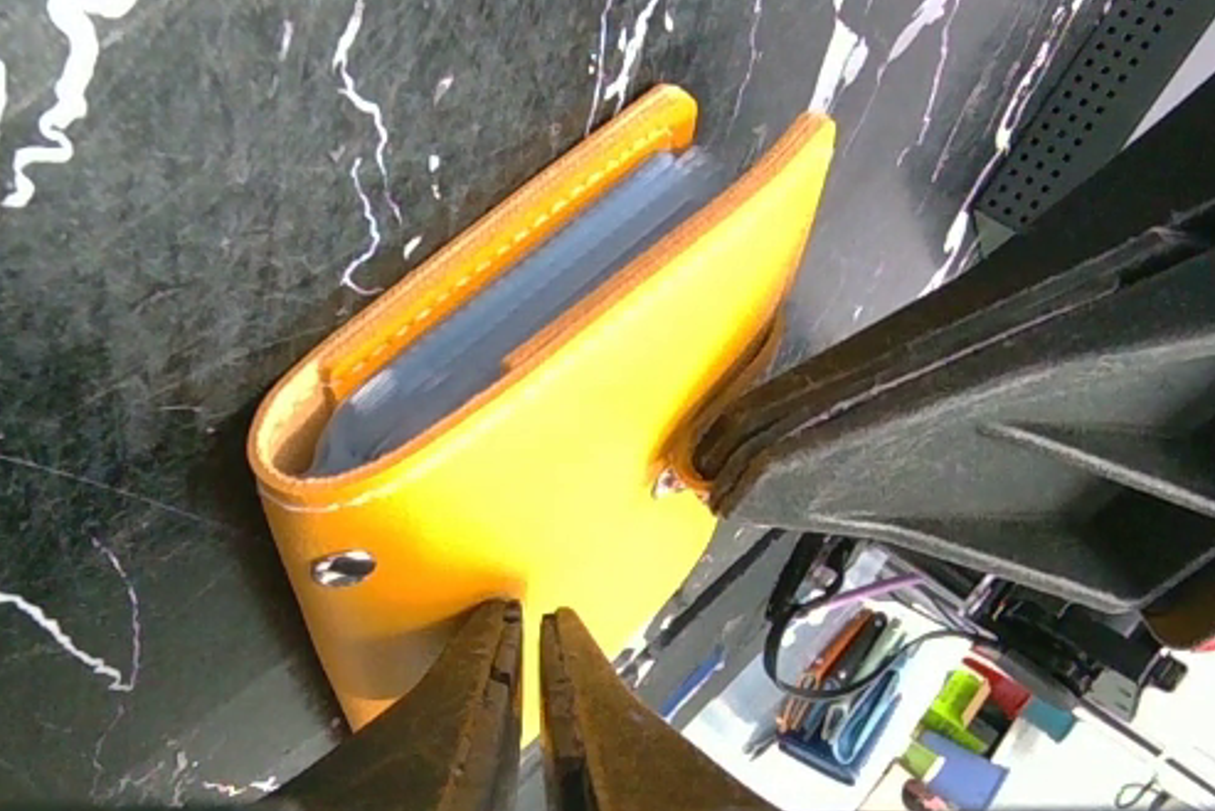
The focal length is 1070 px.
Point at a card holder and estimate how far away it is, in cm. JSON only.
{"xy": [518, 506], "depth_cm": 12.6}
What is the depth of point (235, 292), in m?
0.091
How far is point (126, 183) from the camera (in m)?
0.076
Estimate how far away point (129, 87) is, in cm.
7.1
